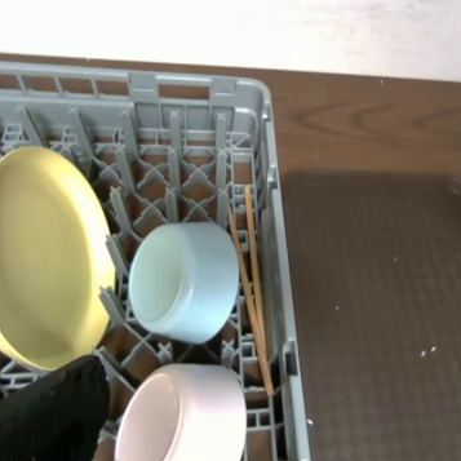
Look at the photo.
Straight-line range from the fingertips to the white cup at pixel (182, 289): 27.6 centimetres.
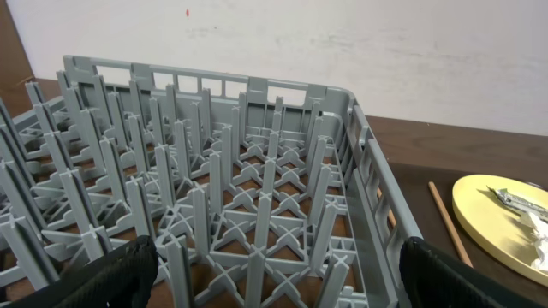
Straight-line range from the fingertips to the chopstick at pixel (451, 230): 31.9 centimetres.
